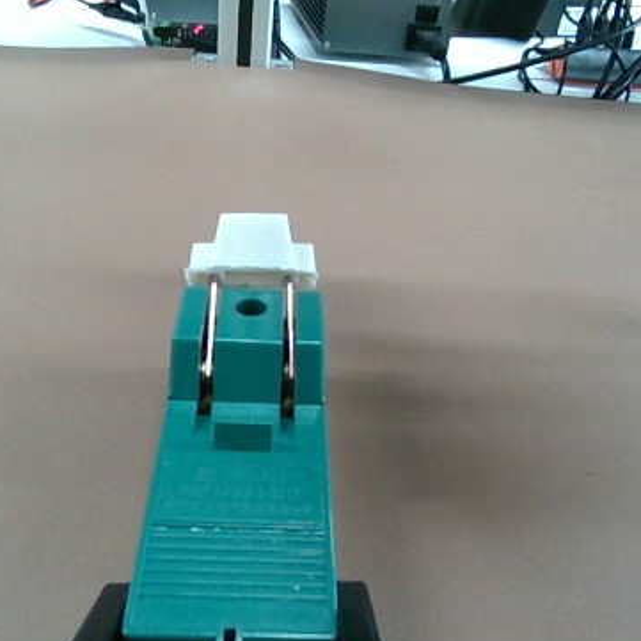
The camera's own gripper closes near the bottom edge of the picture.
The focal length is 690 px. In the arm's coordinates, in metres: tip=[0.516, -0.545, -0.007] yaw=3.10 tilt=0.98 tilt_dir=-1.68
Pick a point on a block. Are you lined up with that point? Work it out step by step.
Block: at (240, 496)
Spot straight below the gripper: (235, 621)
Offset right in the picture: about -0.001 m
Offset up in the picture: about 0.014 m
Picture right, in the arm's axes = (cos(yaw), sin(yaw)) = (cos(3.10), sin(3.10)) = (-0.999, 0.042)
Picture up, in the arm's axes = (-sin(yaw), cos(yaw)) = (-0.042, -0.999)
Move = offset right * picture right + offset up * picture up = -0.001 * (-0.999, 0.042) + 0.014 * (-0.042, -0.999) = (0.000, -0.014) m
New position = tip + move = (0.516, -0.545) + (0.000, -0.014) = (0.516, -0.559) m
Distance to move = sqrt(0.000^2 + (-0.014)^2) = 0.014 m
Lined up (within 0.02 m)? 0.014 < 0.02, so yes
